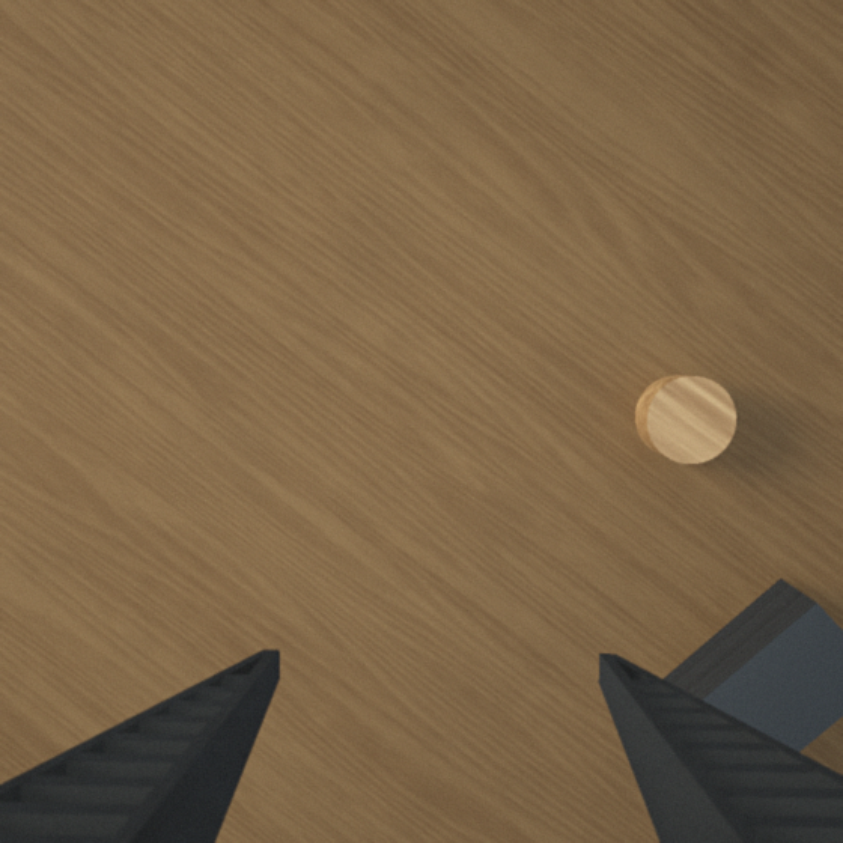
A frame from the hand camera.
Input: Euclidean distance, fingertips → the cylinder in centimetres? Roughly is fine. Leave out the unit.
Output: 19
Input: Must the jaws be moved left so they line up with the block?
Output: No.
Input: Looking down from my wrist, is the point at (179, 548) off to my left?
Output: Yes.
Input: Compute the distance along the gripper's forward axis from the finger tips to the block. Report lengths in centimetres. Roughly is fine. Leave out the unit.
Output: 14
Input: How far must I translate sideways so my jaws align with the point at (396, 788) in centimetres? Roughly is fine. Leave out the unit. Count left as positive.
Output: 2
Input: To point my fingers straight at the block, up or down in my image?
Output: down
